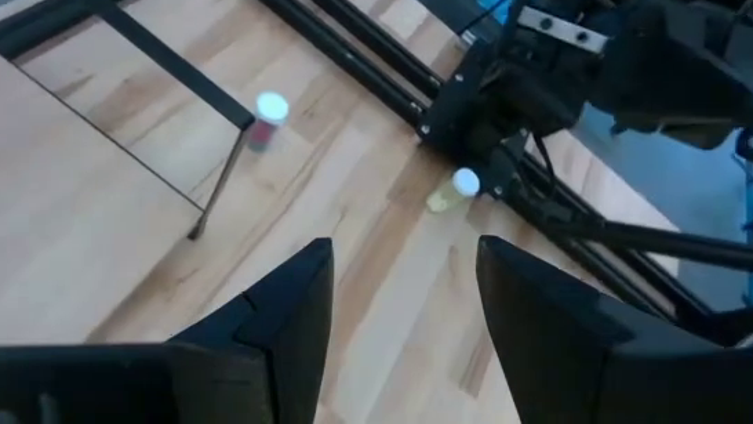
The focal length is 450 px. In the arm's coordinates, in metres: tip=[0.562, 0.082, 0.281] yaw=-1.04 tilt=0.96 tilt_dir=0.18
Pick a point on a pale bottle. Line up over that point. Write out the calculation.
Pale bottle: pixel (461, 187)
Spot straight below the gripper: (213, 378)
Gap right in the image ≈ 0.190 m
Gap up in the image ≈ 0.170 m
Image right, in the arm's axes = (cos(yaw), sin(yaw)) = (cos(-1.04), sin(-1.04)) = (0.506, -0.862)
Image up, in the arm's axes = (-sin(yaw), cos(yaw)) = (0.862, 0.506)
Move = gap right · image right + gap up · image up = 0.190 · (0.506, -0.862) + 0.170 · (0.862, 0.506) = (0.243, -0.078) m
Goal = tip + move = (0.562, 0.082) + (0.243, -0.078) = (0.805, 0.004) m
Distance to move = √(0.243² + (-0.078)²) = 0.255 m
Lined up to begin with (within 0.02 m)? 0.255 ≥ 0.02, so no
